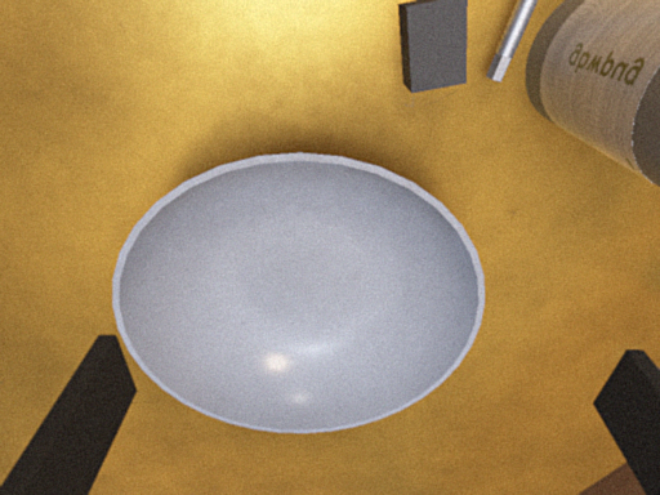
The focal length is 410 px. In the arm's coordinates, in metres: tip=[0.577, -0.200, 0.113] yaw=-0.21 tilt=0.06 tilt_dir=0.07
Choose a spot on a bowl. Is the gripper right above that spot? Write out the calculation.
Bowl: pixel (298, 293)
Going straight down, the gripper lands at: (339, 174)
Gap right in the picture ≈ -0.020 m
Gap up in the picture ≈ -0.086 m
Picture right, in the arm's axes = (cos(yaw), sin(yaw)) = (cos(-0.21), sin(-0.21)) = (0.978, -0.208)
Picture up, in the arm's axes = (-sin(yaw), cos(yaw)) = (0.208, 0.978)
Move = gap right × picture right + gap up × picture up = -0.020 × (0.978, -0.208) + (-0.086) × (0.208, 0.978) = (-0.037, -0.080) m
Goal = tip + move = (0.577, -0.200) + (-0.037, -0.080) = (0.540, -0.280) m
Distance to move = √((-0.037)² + (-0.080)²) = 0.088 m
Lined up (within 0.02 m)? 0.088 ≥ 0.02, so no
